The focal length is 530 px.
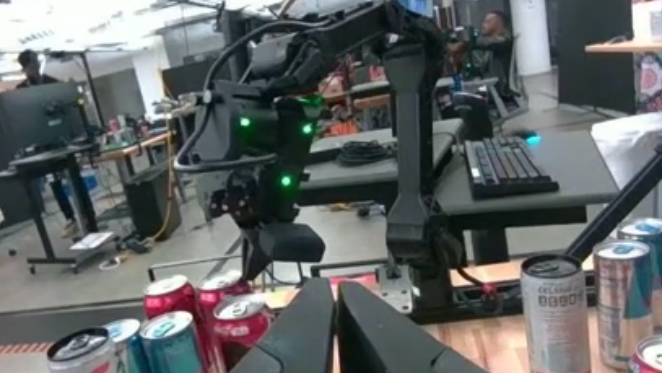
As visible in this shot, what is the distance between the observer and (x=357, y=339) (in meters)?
0.08

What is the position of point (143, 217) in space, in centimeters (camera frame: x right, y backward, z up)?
(-163.5, -446.9, -26.9)

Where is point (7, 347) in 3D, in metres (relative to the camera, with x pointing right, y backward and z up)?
(-1.900, -2.886, -0.944)

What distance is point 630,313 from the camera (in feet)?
1.90

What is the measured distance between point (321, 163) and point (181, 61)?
465.1cm

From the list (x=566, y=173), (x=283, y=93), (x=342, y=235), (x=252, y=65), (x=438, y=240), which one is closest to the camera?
(x=283, y=93)

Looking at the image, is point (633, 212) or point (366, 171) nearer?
point (633, 212)

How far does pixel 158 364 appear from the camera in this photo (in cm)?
47.5

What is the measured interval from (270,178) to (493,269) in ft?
1.61

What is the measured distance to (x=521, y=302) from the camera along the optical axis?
0.76 metres

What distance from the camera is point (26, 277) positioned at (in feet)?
13.33

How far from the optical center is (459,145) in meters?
1.49

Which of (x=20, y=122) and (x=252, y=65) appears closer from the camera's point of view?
(x=252, y=65)

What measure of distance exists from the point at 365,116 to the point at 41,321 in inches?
102.22

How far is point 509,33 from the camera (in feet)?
16.83

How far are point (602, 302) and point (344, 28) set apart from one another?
16.19 inches

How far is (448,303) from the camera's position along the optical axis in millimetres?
771

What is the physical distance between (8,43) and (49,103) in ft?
5.40

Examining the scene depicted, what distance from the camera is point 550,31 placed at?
5296 mm

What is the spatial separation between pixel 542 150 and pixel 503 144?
102mm

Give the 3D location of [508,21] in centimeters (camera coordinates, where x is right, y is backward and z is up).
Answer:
(168.0, -525.8, 156.6)

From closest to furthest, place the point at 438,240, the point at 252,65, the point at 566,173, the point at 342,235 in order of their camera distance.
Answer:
the point at 252,65
the point at 438,240
the point at 566,173
the point at 342,235

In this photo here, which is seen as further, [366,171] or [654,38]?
[654,38]
